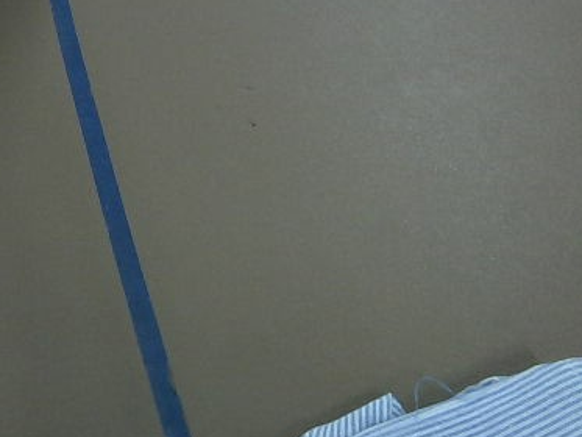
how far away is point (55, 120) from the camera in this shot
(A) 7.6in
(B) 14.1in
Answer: (B) 14.1in
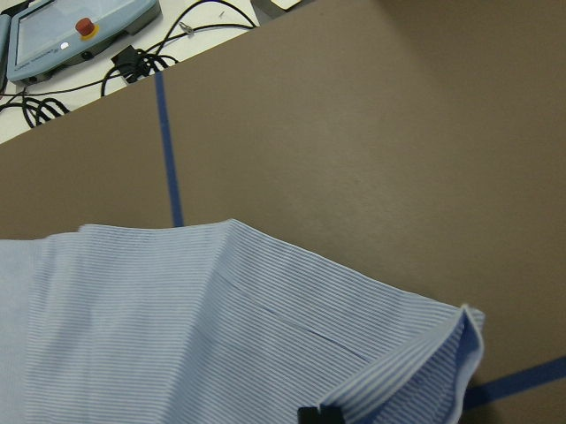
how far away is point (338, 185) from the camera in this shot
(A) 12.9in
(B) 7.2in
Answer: (A) 12.9in
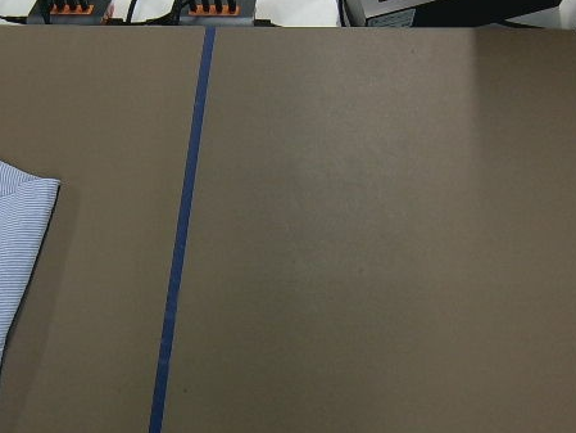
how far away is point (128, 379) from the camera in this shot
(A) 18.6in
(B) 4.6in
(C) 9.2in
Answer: (A) 18.6in
